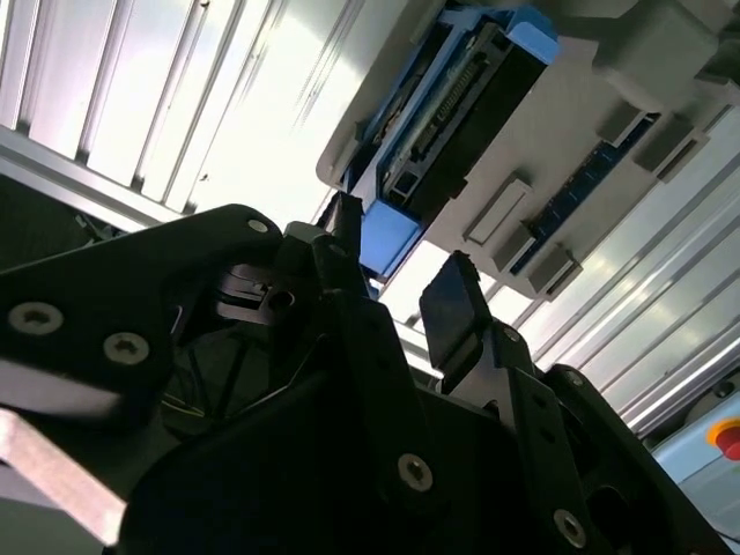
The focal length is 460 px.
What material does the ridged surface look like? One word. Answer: Metal
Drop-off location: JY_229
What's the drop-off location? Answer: It's JY_229.
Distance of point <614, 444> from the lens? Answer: 0.098 meters.
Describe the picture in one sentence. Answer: A black robot gripper is open above a grey fixture holding a blue and black part, on a shiny grooved metal surface.
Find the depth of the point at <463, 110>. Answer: 0.155 meters.
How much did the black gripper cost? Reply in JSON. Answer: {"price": null, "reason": "can't tell from the photo"}
